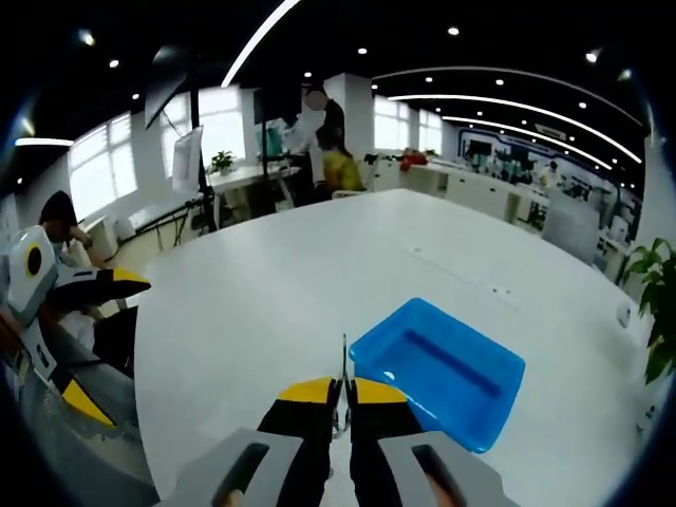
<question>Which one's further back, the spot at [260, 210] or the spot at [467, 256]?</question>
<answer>The spot at [260, 210].</answer>
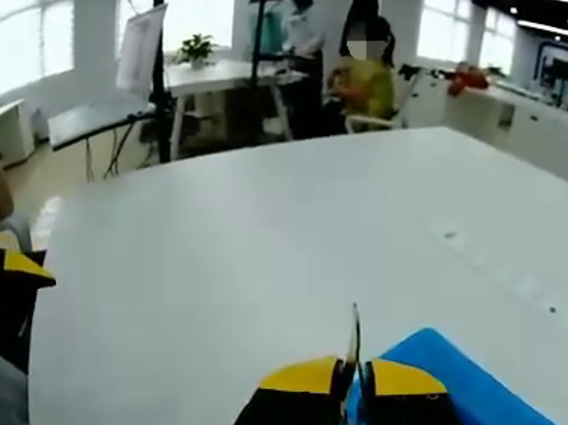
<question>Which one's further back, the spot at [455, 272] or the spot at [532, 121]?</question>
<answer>The spot at [532, 121].</answer>
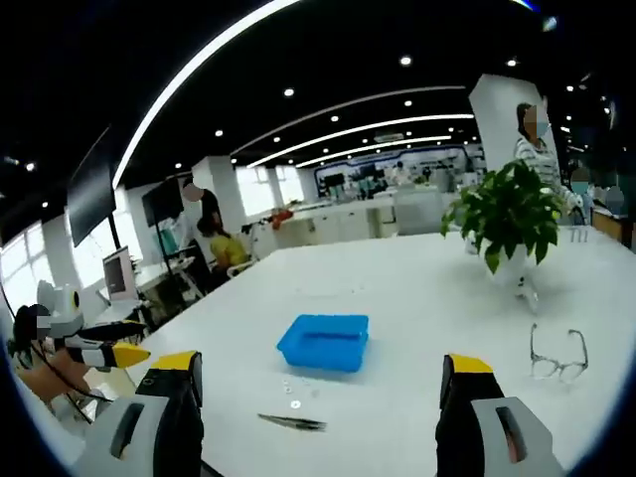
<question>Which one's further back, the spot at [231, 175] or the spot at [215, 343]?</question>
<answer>The spot at [231, 175].</answer>
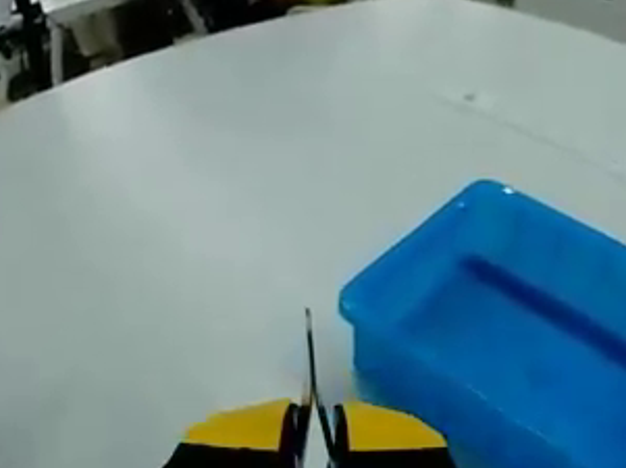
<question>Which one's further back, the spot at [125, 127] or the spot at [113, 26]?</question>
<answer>The spot at [113, 26].</answer>
